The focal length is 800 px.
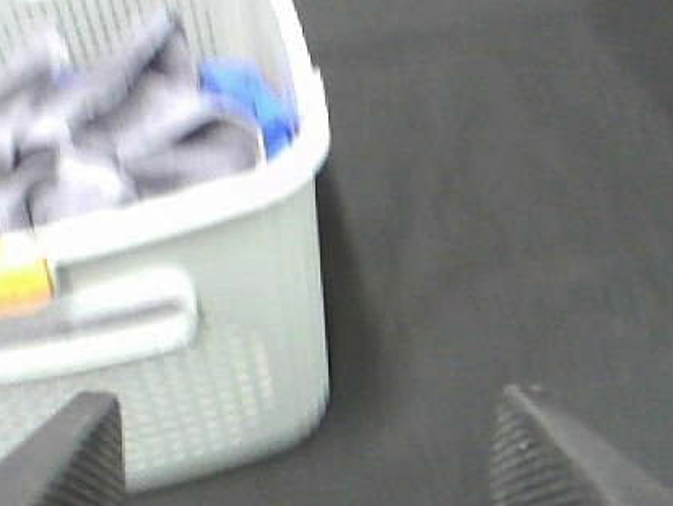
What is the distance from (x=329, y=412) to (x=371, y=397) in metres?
0.026

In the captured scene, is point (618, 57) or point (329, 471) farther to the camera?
point (618, 57)

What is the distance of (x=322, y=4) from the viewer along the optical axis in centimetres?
83.0

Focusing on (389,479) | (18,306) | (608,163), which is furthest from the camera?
(608,163)

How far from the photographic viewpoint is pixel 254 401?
0.394 m

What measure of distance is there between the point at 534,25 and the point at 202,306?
0.544 m

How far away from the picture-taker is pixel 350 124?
0.671 meters

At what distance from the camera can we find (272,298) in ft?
1.152

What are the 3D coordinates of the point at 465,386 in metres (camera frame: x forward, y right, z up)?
(0.473, 0.075, -0.077)

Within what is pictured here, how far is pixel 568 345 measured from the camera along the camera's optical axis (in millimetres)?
489

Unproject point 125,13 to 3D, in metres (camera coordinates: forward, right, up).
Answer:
(0.612, -0.162, 0.184)

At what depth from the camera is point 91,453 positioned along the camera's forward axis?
10.2cm

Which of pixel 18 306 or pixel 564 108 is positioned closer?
pixel 18 306

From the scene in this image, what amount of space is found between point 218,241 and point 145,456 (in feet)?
0.471

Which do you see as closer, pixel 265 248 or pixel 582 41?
pixel 265 248

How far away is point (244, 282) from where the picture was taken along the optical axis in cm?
33.8

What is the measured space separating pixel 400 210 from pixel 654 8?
1.196 feet

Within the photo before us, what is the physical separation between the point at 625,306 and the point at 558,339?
5.1cm

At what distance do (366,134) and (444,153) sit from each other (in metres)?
0.069

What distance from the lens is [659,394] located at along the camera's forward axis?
18.15 inches

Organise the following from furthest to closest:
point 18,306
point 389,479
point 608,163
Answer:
point 608,163, point 389,479, point 18,306

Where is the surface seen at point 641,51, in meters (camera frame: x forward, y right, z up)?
(0.717, 0.267, 0.177)

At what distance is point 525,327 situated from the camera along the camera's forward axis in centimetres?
50.2
